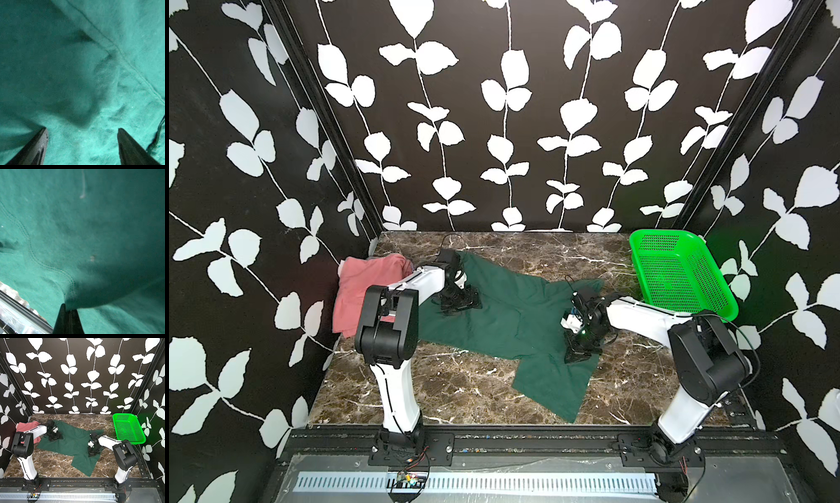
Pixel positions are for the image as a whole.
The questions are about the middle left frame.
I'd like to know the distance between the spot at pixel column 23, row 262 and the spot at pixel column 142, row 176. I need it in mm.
~123 mm
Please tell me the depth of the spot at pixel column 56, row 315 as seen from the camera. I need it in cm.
The camera is 15.3 cm from the spot at pixel column 56, row 315.
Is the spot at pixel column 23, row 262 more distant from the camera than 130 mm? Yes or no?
no
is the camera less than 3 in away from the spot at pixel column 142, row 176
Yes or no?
yes
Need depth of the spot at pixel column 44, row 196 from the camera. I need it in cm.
The depth is 5.7 cm.
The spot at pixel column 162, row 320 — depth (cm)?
The depth is 8.6 cm.
